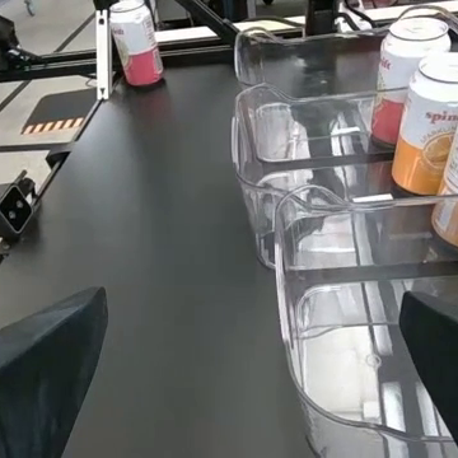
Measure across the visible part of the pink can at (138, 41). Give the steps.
Actual size ≈ 6.3 cm
Endpoints: (117, 47), (154, 37)
Size in pixels = √((154 - 117)² + (47 - 37)²) = 38 px
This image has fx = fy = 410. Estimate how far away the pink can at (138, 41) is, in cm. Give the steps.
Depth = focal length × actual size / size in pixels = 410 × 6.3 / 38 = 68.0 cm
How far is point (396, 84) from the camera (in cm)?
42.5
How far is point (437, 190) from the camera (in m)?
0.391
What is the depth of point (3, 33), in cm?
75.8
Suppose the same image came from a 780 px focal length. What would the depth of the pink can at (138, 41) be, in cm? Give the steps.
Depth = focal length × actual size / size in pixels = 780 × 6.3 / 38 = 129.3 cm
